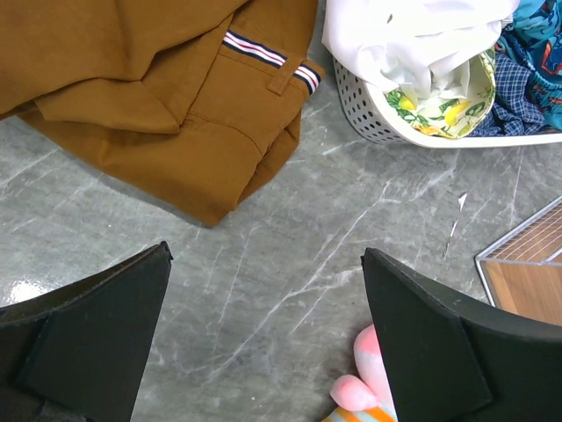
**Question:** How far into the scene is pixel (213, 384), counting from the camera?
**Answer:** approx. 31.1 cm

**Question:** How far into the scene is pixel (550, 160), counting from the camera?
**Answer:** approx. 48.6 cm

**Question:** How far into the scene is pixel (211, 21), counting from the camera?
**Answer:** approx. 28.8 cm

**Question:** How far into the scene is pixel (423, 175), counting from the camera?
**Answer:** approx. 40.7 cm

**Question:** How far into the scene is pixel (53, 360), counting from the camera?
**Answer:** approx. 7.4 cm

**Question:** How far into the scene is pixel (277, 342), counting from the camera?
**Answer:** approx. 33.4 cm

